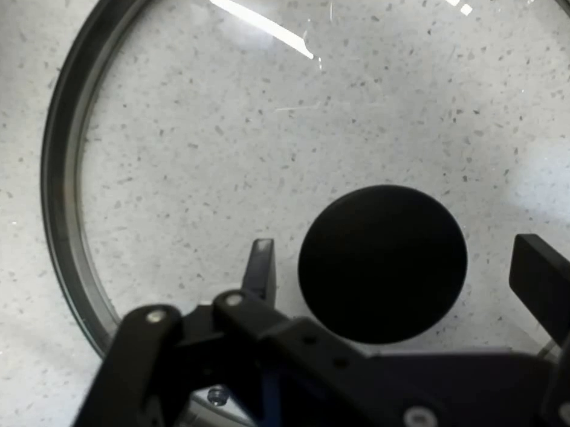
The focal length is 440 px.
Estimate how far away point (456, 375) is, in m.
0.088
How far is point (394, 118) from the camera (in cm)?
20.2
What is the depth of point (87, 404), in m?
0.079
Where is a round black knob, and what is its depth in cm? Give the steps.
Location: (382, 258)
Endpoints: (298, 264), (466, 264)
Size in pixels = 466 - 298 = 168 px
Real size ≈ 5.7 cm
Distance from the camera = focal length · real size / size in pixels = 440 · 5.7 / 168 = 14.9 cm
